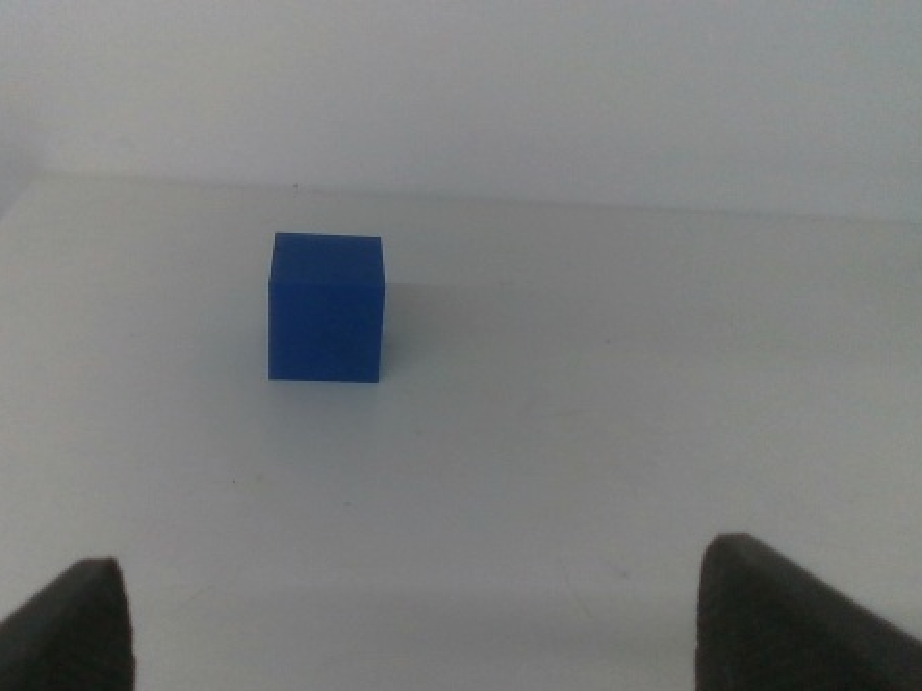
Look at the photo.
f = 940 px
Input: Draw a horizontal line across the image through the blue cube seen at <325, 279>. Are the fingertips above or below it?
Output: In the image, the fingertips are below the blue cube seen at <325, 279>.
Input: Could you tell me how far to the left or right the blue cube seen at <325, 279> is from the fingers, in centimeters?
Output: Looks like 3.3 centimeters to the left.
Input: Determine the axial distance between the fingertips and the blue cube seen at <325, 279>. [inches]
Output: 11.7 inches more.
